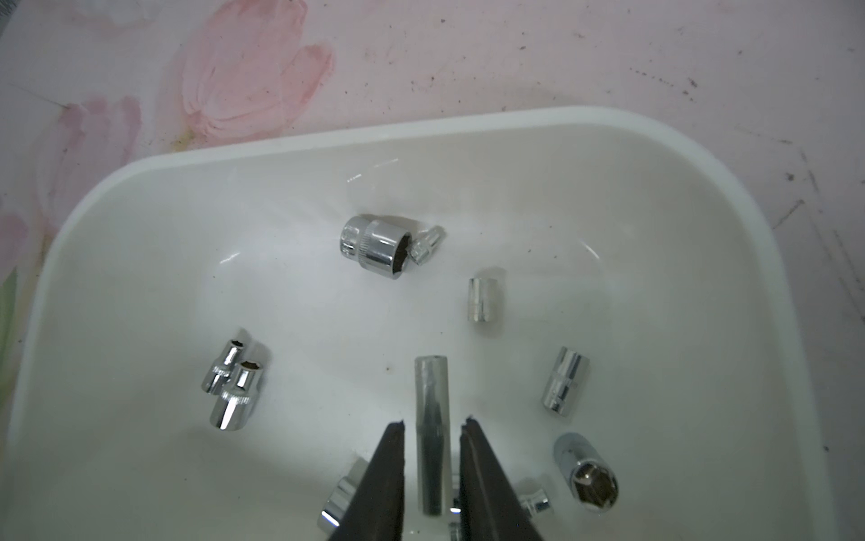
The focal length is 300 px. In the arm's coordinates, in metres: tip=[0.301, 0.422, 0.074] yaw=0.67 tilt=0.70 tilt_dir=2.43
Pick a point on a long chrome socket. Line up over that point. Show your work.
Long chrome socket: at (430, 388)
Going straight down, the gripper lands at: (430, 438)
Gap right in the picture ≈ 0.003 m
Gap up in the picture ≈ 0.017 m
Picture right, in the arm's axes = (cos(yaw), sin(yaw)) = (cos(0.67), sin(0.67)) = (0.784, 0.621)
Picture up, in the arm's axes = (-sin(yaw), cos(yaw)) = (-0.621, 0.784)
Move = gap right × picture right + gap up × picture up = 0.003 × (0.784, 0.621) + 0.017 × (-0.621, 0.784) = (-0.008, 0.015) m
New position = tip + move = (0.301, 0.422) + (-0.008, 0.015) = (0.293, 0.437) m
Distance to move = √((-0.008)² + 0.015²) = 0.017 m
Lined up before moving (within 0.02 m)? 0.017 < 0.02, so yes
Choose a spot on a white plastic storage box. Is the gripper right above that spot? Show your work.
White plastic storage box: at (421, 125)
Going straight down, the gripper lands at: (430, 438)
Gap right in the picture ≈ -0.001 m
Gap up in the picture ≈ 0.092 m
Picture right, in the arm's axes = (cos(yaw), sin(yaw)) = (cos(0.67), sin(0.67)) = (0.784, 0.621)
Picture up, in the arm's axes = (-sin(yaw), cos(yaw)) = (-0.621, 0.784)
Move = gap right × picture right + gap up × picture up = -0.001 × (0.784, 0.621) + 0.092 × (-0.621, 0.784) = (-0.058, 0.072) m
New position = tip + move = (0.301, 0.422) + (-0.058, 0.072) = (0.243, 0.494) m
Distance to move = √((-0.058)² + 0.072²) = 0.092 m
Lined up (within 0.02 m)? 0.092 ≥ 0.02, so no
